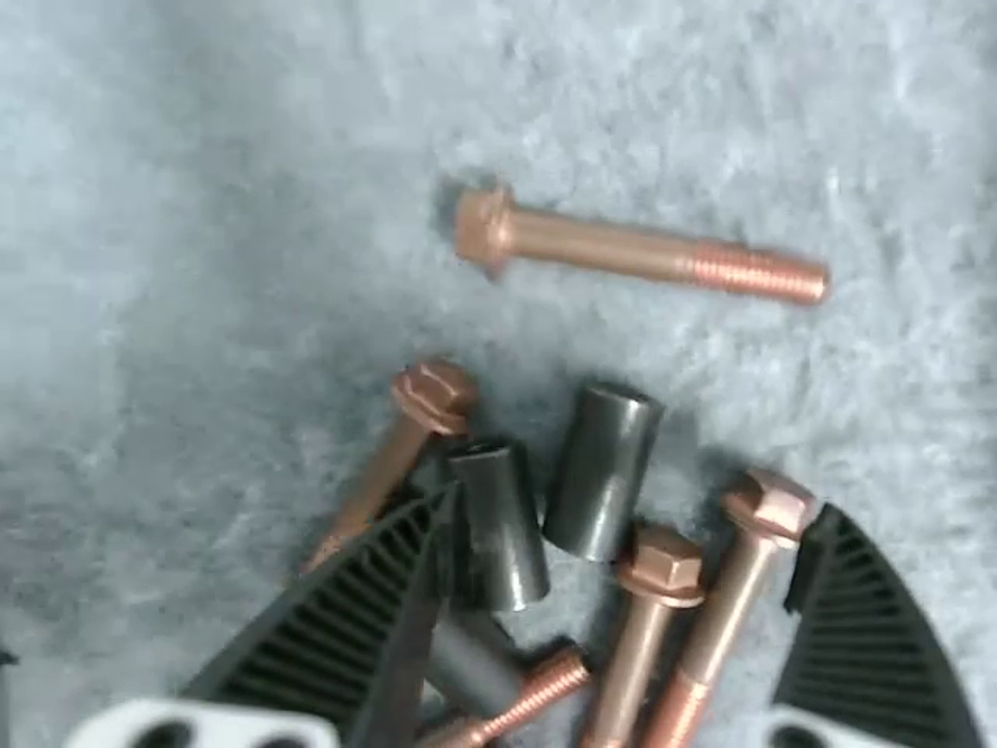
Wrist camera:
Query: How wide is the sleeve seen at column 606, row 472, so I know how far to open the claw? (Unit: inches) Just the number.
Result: 0.7
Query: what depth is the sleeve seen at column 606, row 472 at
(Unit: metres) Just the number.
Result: 0.139
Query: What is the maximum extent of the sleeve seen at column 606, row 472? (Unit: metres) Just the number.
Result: 0.035
